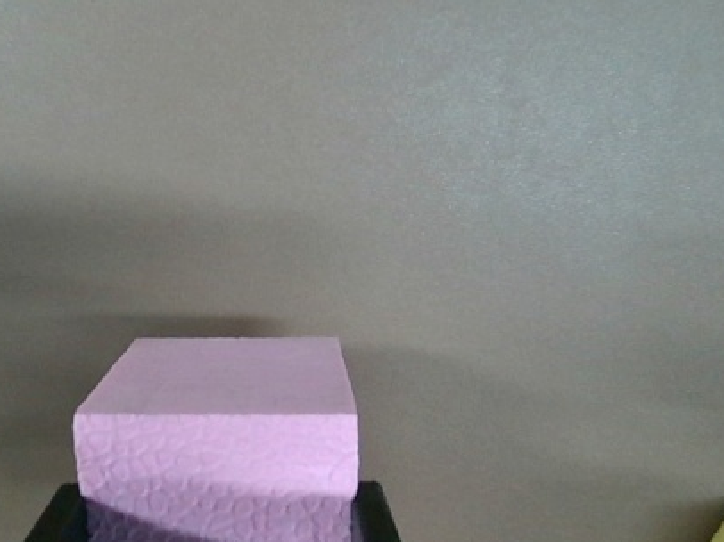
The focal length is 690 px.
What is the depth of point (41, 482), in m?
0.26
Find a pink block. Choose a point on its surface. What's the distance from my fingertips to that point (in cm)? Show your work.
Where the fingertips would meet: pixel (221, 509), depth ≈ 16.4 cm
Pink block: pixel (216, 443), depth ≈ 14.2 cm
Ahead = object depth − fingertip depth = 14.2 − 16.4 = -2.2 cm
Right of the fingertips ≈ 0.1 cm
Down from the fingertips ≈ -2.2 cm
Straight-line distance = √(ahead² + right² + down²) = √((-2.2)² + 0.1² + (-2.2)²) = 3.1 cm
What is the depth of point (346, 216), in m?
0.24
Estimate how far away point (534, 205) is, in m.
0.24
